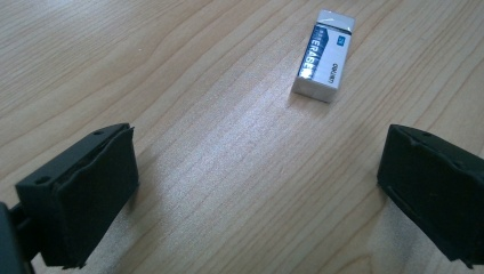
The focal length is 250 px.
Question: What's the minimum gripper opening that fits around the white eraser? Use a full sentence.
Answer: The real-world width of the white eraser is close to 0.7in.

Question: The white eraser — depth? Use a full sentence.
Answer: The white eraser has a depth from the camera of 4.2in.

